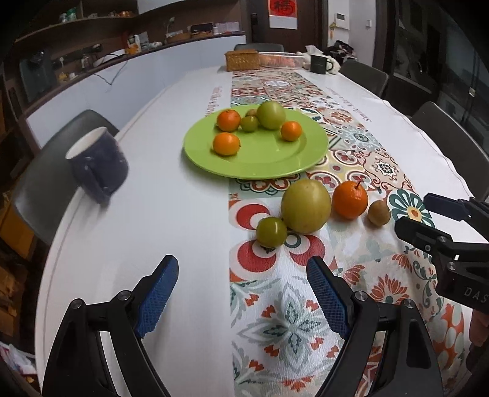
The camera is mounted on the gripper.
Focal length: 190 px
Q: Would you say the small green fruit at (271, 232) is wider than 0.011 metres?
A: yes
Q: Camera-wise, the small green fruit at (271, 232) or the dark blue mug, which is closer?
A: the small green fruit
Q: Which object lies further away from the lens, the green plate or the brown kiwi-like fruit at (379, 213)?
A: the green plate
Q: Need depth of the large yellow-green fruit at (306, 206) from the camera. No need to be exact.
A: about 0.15 metres
